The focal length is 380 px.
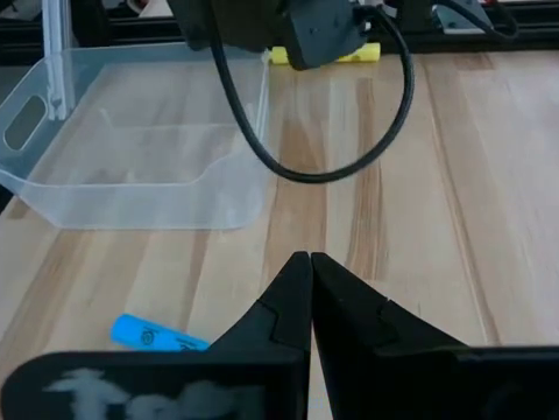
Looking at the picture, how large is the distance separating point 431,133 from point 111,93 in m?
0.337

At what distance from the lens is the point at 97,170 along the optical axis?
0.341m

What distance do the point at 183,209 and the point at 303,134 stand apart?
136 millimetres

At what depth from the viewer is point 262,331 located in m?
0.063

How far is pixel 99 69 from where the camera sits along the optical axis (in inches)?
17.36

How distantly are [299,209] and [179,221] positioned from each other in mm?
91

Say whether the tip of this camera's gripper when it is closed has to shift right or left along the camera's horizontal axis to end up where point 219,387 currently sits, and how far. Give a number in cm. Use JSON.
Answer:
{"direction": "left", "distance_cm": 1.6}

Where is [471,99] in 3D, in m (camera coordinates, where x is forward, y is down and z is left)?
(0.359, -0.105, -0.183)

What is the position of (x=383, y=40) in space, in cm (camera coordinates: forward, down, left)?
(41.0, -18.5, -11.4)

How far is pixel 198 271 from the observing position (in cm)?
26.8

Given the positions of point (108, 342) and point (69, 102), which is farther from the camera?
point (69, 102)

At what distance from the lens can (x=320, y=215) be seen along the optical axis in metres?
0.290

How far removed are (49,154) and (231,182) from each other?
0.207 metres

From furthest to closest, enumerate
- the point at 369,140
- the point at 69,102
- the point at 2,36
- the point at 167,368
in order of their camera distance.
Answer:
the point at 2,36 → the point at 69,102 → the point at 369,140 → the point at 167,368

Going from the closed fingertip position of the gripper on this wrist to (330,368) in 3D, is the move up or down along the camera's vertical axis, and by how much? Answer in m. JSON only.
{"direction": "down", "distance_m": 0.017}

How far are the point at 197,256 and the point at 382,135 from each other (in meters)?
0.192

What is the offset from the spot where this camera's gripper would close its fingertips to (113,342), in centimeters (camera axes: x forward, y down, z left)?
(13.1, 6.6, 11.6)

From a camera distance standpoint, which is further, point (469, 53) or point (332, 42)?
point (469, 53)

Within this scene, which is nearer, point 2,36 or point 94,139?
point 94,139

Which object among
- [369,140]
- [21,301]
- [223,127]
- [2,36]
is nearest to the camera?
[21,301]

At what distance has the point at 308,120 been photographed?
1.181 ft

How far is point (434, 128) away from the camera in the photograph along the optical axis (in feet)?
1.112

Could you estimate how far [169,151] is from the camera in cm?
35.0

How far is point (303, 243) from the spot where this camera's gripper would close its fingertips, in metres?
0.166

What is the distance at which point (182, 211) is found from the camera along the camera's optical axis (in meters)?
0.277

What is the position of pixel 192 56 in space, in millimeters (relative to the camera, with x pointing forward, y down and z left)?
(440, -179, 101)

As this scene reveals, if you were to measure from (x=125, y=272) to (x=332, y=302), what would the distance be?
230 mm
